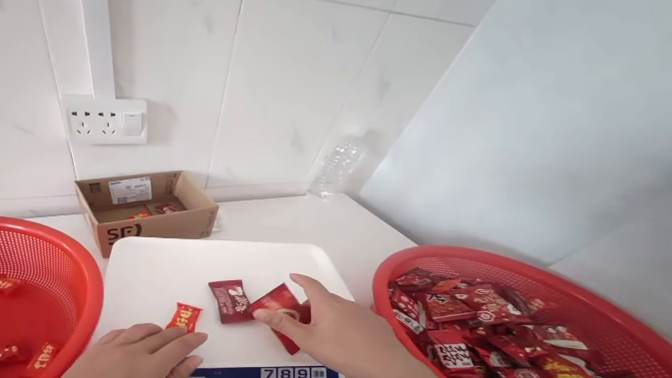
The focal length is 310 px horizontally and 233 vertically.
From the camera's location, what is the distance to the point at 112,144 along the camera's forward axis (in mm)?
459

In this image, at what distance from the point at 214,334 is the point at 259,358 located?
0.185ft

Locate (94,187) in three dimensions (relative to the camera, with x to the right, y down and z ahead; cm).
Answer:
(-40.9, -1.9, 46.5)

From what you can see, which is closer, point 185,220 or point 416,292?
point 185,220

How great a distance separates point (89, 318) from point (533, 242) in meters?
0.715

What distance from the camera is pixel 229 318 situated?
0.303 m

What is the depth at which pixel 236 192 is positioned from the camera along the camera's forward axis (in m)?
0.729

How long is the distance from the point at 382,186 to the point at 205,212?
1.805 ft

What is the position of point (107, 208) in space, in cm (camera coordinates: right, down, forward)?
(-42.8, 3.7, 51.7)

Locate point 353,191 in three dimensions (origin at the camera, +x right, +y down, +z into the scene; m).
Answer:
(0.044, 0.011, 0.958)

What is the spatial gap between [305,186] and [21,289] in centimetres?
65.8

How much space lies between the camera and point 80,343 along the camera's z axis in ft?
0.650

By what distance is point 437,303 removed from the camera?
505 millimetres

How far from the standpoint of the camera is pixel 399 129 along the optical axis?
0.877 meters

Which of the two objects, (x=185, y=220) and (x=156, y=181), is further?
(x=156, y=181)

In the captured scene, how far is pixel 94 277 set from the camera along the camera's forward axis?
0.263 metres

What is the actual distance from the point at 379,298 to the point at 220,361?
8.48 inches

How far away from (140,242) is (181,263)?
0.235 ft

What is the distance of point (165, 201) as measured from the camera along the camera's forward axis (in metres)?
0.588

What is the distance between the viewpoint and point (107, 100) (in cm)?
40.9
